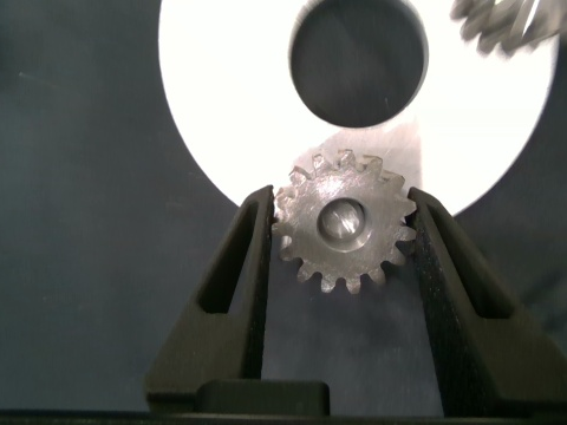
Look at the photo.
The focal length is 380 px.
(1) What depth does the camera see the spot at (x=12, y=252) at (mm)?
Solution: Somewhere near 168mm.
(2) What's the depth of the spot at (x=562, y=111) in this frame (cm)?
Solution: Roughly 14cm from the viewpoint.
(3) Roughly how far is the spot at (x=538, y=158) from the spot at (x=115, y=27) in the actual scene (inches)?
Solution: Around 7in, point to point.
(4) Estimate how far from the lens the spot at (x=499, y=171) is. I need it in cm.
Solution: Its depth is about 14cm.
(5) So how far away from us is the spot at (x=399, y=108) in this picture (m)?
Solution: About 0.14m.
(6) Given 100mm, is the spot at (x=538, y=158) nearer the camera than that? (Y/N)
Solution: N
